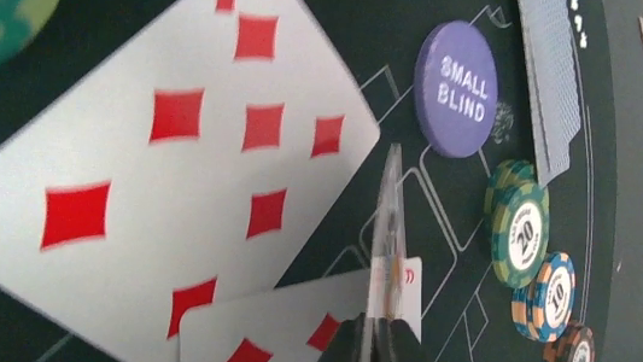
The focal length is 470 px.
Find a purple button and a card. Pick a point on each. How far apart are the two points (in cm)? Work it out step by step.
Purple button: at (455, 74), depth: about 16.0 cm
Card: at (165, 190), depth: about 9.4 cm
Offset in the image plane: about 8.0 cm
Depth offset = 16.0 - 9.4 = 6.6 cm
Straight-line distance = sqrt(offset in the image plane^2 + depth offset^2) = sqrt(8.0^2 + 6.6^2) = 10.4 cm
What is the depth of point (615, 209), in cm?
31.4
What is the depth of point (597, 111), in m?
0.277
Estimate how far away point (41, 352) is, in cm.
8.1
